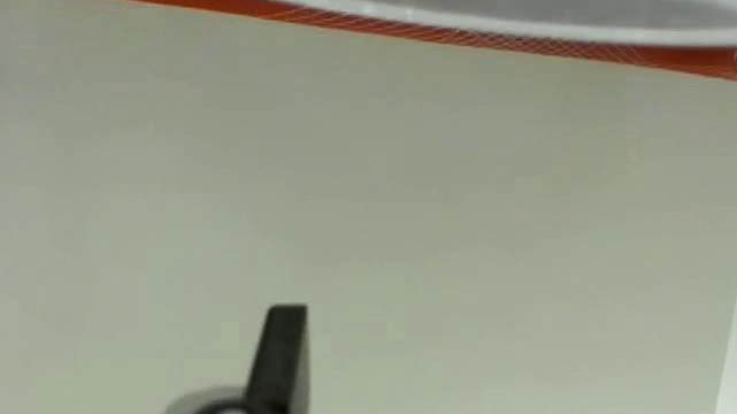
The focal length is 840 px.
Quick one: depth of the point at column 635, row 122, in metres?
1.316 metres
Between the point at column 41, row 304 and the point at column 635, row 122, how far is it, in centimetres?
91.1 centimetres
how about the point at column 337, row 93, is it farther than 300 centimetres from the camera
no
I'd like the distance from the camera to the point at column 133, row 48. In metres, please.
1.103 metres
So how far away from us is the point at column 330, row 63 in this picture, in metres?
1.180 metres
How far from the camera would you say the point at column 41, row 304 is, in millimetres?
1133 millimetres
